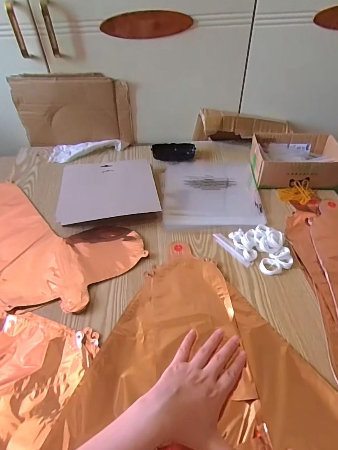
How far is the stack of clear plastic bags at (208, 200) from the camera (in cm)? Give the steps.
Edges: (162, 200), (260, 196)
Real size ≈ 21.7 cm
Size in the image = √((260 − 162)² + (200 − 196)²) = 98 px
Focal length ≈ 290 px
Distance from the camera = focal length × real size ÷ size in the image = 290 × 21.7 ÷ 98 = 64.2 cm
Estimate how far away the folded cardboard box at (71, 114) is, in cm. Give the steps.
Edges: (16, 111), (131, 108)
Real size ≈ 28.8 cm
Size in the image = √((131 − 16)² + (111 − 108)²) = 115 px
Distance from the camera = focal length × real size ÷ size in the image = 290 × 28.8 ÷ 115 = 72.6 cm
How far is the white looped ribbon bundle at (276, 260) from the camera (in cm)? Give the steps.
Edges: (260, 270), (291, 255)
Real size ≈ 6.0 cm
Size in the image = √((291 − 260)² + (270 − 255)²) = 34 px
Distance from the camera = focal length × real size ÷ size in the image = 290 × 6.0 ÷ 34 = 51.2 cm
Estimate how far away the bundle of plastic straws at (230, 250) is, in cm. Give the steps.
Edges: (214, 233), (250, 265)
Real size ≈ 8.7 cm
Size in the image = √((250 − 214)² + (265 − 233)²) = 48 px
Distance from the camera = focal length × real size ÷ size in the image = 290 × 8.7 ÷ 48 = 52.6 cm
